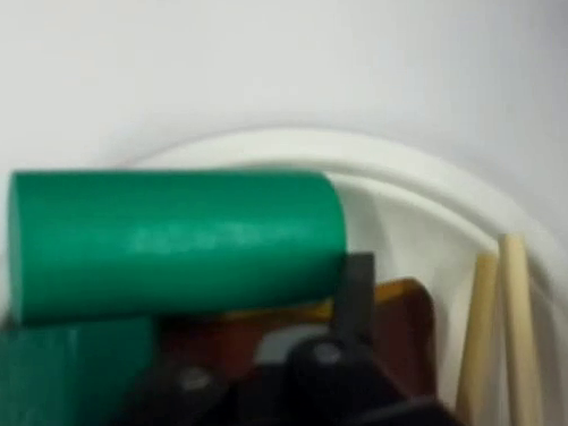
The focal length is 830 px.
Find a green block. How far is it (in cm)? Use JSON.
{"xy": [25, 386], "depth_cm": 13.6}
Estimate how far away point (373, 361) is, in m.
0.12
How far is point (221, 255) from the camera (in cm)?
15.3
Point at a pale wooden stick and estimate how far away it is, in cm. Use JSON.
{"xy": [484, 279], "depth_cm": 18.9}
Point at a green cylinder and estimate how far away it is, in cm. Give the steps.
Position in the image: (136, 241)
Opposite edges: (9, 248), (345, 246)
Apparent size = sqrt((345 - 9)^2 + (248 - 246)^2) = 336 px
Actual size: about 6.0 cm
Depth = focal length * actual size / apparent size = 830 * 6.0 / 336 = 14.8 cm
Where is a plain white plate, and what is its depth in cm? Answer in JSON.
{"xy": [429, 216], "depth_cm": 19.8}
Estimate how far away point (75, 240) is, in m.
0.15
